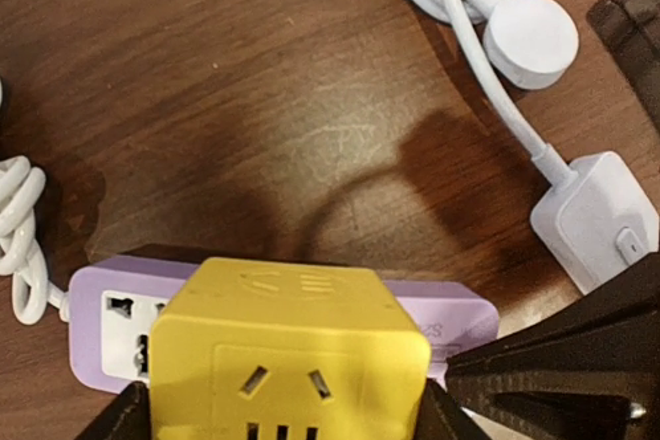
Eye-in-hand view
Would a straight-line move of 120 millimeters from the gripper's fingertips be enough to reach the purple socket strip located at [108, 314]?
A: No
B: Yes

B

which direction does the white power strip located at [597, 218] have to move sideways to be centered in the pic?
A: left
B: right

A

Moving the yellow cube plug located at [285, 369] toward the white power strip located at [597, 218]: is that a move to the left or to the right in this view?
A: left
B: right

B

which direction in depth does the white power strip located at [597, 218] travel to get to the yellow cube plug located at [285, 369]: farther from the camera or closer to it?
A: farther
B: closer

B

